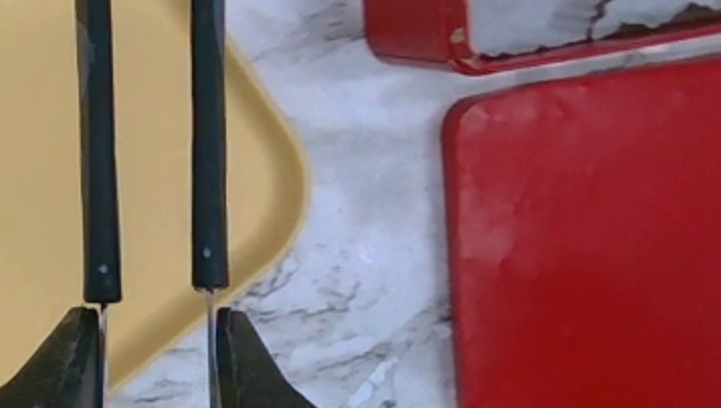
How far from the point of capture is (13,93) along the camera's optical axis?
0.888ft

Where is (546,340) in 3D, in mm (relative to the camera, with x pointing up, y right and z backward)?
(-57, 75, -382)

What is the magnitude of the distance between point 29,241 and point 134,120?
0.055 meters

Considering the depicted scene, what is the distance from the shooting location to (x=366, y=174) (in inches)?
13.11

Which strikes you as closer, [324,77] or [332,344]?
[324,77]

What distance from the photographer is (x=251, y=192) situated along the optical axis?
0.311m

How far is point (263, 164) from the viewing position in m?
0.311

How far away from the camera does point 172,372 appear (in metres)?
0.317

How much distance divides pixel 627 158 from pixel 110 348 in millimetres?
220

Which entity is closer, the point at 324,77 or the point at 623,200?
the point at 324,77

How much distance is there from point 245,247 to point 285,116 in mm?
49

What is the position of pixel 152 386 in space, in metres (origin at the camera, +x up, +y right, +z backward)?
(-0.068, -0.077, -0.315)

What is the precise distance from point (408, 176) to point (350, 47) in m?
0.055

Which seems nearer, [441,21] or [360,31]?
[441,21]

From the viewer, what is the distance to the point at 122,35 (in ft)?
0.924

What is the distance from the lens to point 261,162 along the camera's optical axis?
1.018ft

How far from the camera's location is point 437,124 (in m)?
0.341

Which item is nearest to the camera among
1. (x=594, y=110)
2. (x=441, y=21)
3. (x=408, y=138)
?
(x=441, y=21)

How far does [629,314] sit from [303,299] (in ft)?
0.488

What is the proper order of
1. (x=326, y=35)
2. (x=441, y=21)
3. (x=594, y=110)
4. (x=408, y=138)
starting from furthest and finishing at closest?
1. (x=594, y=110)
2. (x=408, y=138)
3. (x=326, y=35)
4. (x=441, y=21)

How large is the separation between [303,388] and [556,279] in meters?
0.114

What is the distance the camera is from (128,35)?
0.927ft

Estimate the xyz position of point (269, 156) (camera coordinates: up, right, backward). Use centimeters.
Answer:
(1.7, -3.3, -31.1)
